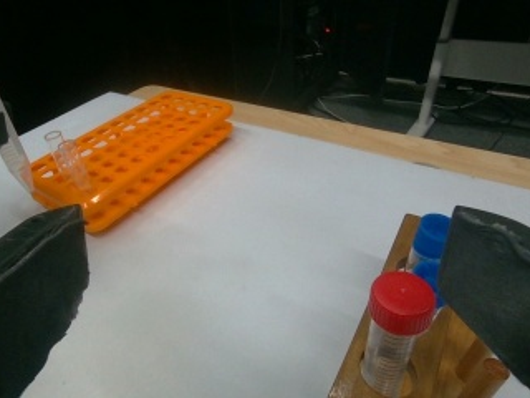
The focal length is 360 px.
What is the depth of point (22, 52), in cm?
107.5
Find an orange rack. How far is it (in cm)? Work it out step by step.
Position in the image: (146, 145)
Edges: (46, 207), (231, 107)
Size in the image = sqrt((231 - 46)^2 + (207 - 107)^2) = 210 px
True size: about 24.6 cm
Depth = focal length * true size / size in the image = 360 * 24.6 / 210 = 42.2 cm
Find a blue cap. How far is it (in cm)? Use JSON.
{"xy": [433, 228], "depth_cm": 15.6}
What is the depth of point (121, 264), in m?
0.329
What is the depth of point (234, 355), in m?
0.250
